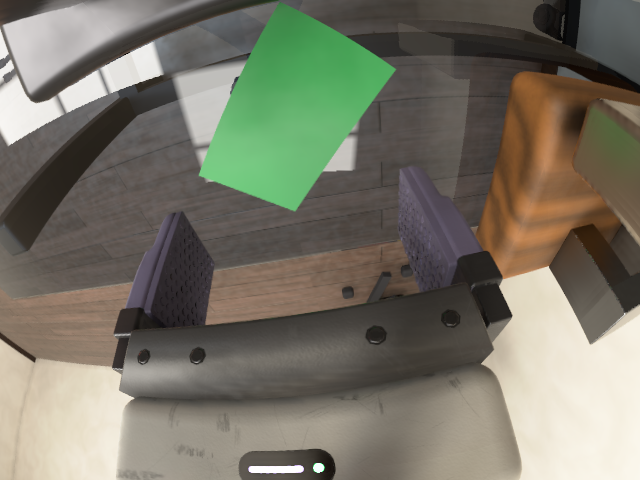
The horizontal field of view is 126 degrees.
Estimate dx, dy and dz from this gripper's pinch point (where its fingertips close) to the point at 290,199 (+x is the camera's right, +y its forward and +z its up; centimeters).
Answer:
(-1.1, 9.0, 2.2)

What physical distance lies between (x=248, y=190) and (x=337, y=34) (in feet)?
0.41

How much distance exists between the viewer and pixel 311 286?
1703 mm

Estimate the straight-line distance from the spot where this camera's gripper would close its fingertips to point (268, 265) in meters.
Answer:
1.43

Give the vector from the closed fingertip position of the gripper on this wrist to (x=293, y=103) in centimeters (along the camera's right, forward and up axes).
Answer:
(-0.5, 3.6, 7.5)

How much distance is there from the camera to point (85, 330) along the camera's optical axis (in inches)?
79.39

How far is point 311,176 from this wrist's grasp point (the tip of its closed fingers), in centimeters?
8.5

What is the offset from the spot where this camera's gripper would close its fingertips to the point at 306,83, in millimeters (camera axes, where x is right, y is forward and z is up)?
(3, 27, 85)

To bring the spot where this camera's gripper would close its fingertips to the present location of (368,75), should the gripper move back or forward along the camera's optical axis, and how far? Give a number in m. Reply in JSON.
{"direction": "forward", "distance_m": 0.025}

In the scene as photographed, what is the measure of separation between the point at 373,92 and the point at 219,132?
0.10 metres

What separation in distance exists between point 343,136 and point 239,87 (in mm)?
75

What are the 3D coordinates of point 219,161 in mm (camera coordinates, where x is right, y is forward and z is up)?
(-70, 190, 55)

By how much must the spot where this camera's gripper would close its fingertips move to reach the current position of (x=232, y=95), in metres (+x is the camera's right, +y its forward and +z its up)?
(-0.042, 0.027, 0.079)

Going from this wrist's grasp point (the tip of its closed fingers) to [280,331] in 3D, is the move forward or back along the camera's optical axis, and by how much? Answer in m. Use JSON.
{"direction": "back", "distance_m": 0.065}

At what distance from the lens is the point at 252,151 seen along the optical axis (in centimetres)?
18.8

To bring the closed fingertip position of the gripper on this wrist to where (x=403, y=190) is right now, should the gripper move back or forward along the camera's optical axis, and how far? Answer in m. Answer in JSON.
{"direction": "back", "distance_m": 0.017}

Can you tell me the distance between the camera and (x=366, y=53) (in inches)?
5.74

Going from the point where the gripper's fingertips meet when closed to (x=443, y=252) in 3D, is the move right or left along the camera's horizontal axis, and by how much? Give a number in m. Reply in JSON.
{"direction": "right", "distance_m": 0.048}

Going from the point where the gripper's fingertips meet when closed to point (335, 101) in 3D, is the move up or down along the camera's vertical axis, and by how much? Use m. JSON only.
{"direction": "up", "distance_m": 0.077}

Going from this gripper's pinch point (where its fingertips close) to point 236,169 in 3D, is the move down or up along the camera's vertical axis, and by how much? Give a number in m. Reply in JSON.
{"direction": "up", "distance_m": 0.041}
